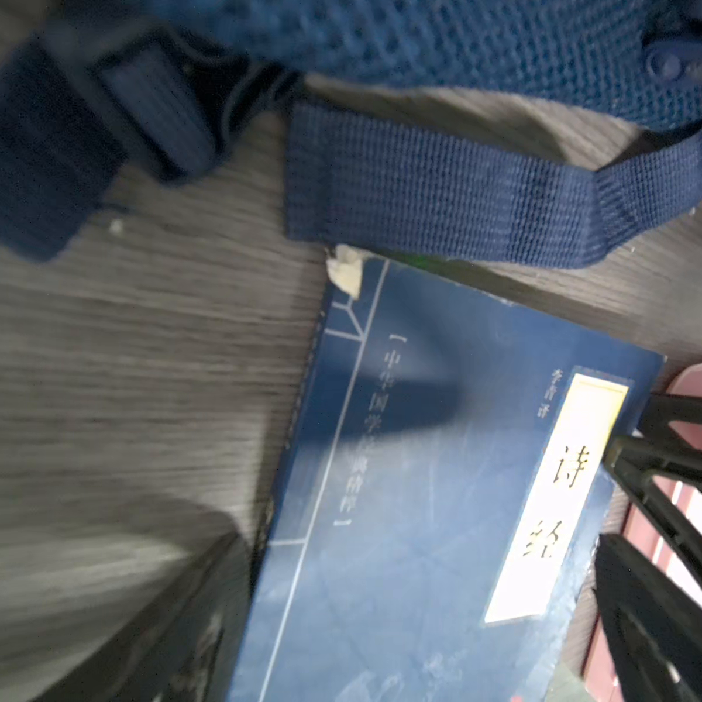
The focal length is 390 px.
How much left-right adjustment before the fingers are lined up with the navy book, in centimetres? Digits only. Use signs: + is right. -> +0.9
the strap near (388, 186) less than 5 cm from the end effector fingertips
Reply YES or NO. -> NO
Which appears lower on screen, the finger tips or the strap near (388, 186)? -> the finger tips
